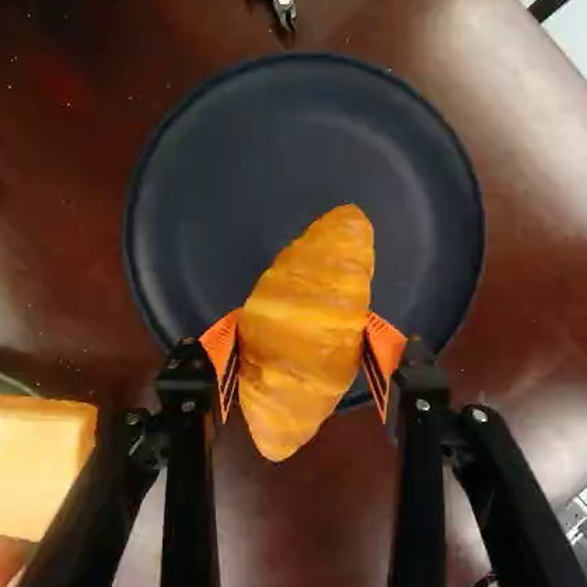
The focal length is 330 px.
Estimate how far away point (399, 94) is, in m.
0.23
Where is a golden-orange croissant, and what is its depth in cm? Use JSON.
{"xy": [306, 328], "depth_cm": 15.2}
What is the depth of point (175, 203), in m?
0.24
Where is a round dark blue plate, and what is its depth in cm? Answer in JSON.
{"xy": [243, 159], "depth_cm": 24.1}
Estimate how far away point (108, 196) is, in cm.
24.9
